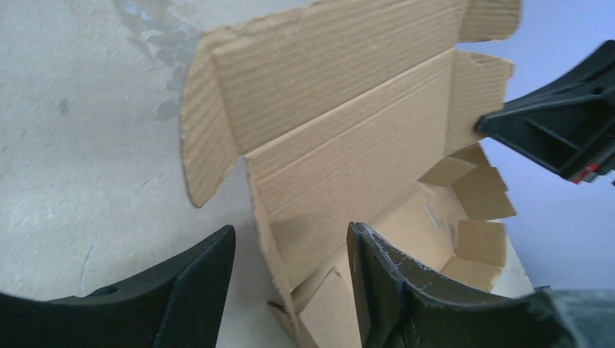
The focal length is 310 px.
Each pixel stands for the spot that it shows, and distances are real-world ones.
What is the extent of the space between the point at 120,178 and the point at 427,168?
212 millimetres

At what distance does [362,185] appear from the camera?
7.42 inches

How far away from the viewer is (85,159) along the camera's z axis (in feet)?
0.590

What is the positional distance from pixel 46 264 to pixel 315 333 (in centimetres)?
14.2

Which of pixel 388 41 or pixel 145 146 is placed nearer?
pixel 388 41

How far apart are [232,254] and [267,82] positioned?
76mm

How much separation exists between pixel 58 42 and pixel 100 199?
108 mm

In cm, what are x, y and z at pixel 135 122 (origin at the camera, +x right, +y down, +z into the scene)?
(-11.9, -3.7, 20.8)

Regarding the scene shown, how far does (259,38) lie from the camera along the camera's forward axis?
0.113m

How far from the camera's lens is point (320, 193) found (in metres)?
0.165

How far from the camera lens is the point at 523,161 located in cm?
60.2

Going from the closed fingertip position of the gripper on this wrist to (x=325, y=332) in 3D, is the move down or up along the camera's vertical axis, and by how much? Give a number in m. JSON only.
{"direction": "down", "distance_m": 0.066}

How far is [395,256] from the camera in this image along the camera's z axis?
0.360 feet

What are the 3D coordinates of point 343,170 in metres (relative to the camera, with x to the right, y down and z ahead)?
(0.017, -0.004, 0.172)

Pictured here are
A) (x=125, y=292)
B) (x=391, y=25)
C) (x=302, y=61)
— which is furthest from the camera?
(x=391, y=25)

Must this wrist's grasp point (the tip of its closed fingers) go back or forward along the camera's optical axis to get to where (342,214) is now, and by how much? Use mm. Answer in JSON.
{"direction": "forward", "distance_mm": 36}

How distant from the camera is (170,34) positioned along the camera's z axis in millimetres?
257

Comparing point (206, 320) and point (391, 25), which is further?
point (391, 25)

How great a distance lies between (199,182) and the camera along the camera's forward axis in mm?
101

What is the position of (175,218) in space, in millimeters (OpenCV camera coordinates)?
(-88, 27, 200)

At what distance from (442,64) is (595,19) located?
529mm

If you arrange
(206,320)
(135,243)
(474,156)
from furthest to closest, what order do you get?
(474,156)
(135,243)
(206,320)

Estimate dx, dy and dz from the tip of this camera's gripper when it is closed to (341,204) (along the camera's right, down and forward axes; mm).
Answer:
(25, -8, 32)

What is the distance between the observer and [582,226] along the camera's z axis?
0.552m

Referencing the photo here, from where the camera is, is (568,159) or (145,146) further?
(568,159)

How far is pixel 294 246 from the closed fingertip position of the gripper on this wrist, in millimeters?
21

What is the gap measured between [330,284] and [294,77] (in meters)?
0.128
